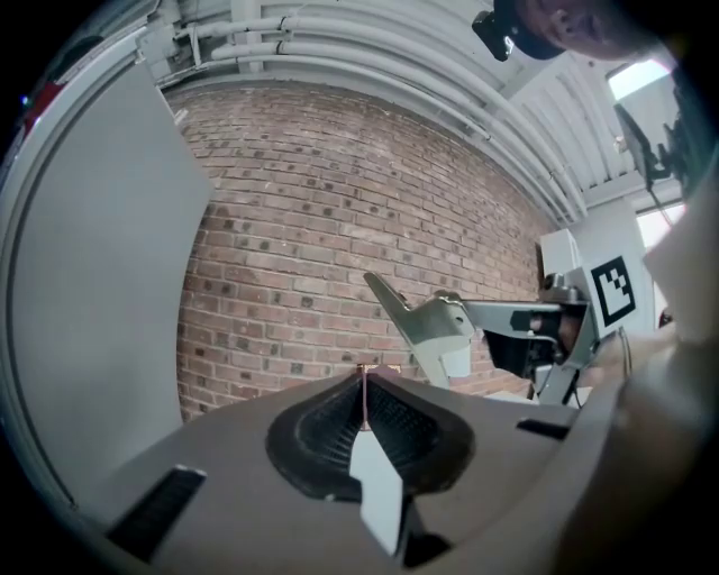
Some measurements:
camera range to the spot at pixel (349, 281): 61.0 centimetres
how much farther the spot at pixel (297, 336) is than the spot at pixel (479, 322): 39.6 centimetres
which farther the spot at pixel (235, 194) or the spot at pixel (439, 217): the spot at pixel (439, 217)
shallower of the spot at pixel (236, 364) and the spot at pixel (412, 272): the spot at pixel (236, 364)
Euclidean distance the spot at pixel (297, 336) to the spot at pixel (235, 194): 59.8 centimetres
line length the spot at pixel (236, 364) to the spot at pixel (439, 217): 105.5 centimetres
